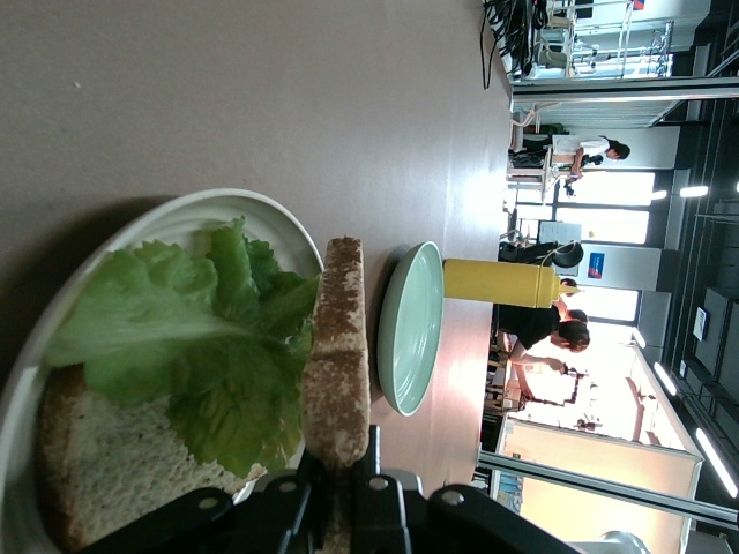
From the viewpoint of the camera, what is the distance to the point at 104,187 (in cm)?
16.5

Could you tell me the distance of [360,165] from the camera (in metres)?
0.380

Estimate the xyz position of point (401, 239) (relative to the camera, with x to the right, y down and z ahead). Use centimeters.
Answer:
(3.1, -4.8, 50.4)

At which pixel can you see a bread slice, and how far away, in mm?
(105, 463), 158 mm

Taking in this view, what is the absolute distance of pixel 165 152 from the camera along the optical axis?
7.48 inches

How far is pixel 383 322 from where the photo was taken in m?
0.445

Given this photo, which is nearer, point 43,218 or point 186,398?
point 43,218

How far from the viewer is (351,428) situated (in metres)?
0.127

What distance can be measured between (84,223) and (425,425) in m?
0.635

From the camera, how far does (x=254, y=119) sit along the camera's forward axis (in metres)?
0.243

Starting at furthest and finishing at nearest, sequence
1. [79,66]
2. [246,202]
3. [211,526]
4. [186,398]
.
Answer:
[246,202], [186,398], [79,66], [211,526]

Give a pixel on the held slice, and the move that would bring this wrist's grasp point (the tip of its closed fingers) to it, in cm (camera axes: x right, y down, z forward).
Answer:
(337, 359), offset (0.0, -3.9, -2.9)

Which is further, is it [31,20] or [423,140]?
[423,140]

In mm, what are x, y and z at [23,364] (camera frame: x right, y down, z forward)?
(-106, 25, 134)

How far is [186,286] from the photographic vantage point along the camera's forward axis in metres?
0.179

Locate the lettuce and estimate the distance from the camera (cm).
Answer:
[198, 335], 18.0 cm

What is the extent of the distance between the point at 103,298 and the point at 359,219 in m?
0.259

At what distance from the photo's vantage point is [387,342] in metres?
0.440

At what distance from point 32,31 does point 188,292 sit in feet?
0.318

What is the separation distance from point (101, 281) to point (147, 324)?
0.87 inches
